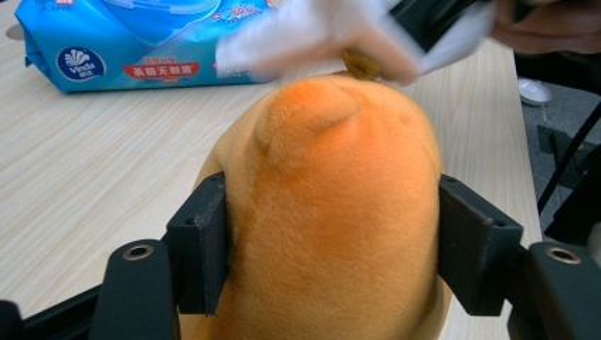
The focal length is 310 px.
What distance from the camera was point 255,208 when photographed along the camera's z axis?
0.076 meters

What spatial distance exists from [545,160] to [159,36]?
58.27 inches

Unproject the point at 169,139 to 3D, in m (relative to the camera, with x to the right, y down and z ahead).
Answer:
(-0.104, -0.025, 0.244)

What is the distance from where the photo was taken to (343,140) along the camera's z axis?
0.229ft

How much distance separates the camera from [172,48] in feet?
0.813

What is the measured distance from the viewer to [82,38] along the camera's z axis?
234 millimetres

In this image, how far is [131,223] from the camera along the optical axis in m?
0.197

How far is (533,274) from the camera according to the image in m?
0.060

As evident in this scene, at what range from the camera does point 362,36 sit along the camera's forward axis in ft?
0.326

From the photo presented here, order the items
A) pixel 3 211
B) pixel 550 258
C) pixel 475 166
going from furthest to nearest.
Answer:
pixel 475 166
pixel 3 211
pixel 550 258

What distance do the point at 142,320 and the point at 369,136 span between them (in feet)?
0.185

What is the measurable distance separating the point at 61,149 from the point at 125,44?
94mm

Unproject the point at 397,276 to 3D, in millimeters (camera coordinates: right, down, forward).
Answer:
(23, 25, 72)

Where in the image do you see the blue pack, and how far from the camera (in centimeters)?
(133,43), 24.1 centimeters

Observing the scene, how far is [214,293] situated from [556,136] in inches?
66.37

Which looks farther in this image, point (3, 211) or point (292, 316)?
point (3, 211)

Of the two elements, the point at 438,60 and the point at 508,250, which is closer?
the point at 508,250

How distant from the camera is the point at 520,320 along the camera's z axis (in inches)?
2.53

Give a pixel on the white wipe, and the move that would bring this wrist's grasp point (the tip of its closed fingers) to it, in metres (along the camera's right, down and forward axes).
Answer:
(319, 31), offset (-0.003, -0.054, -0.011)
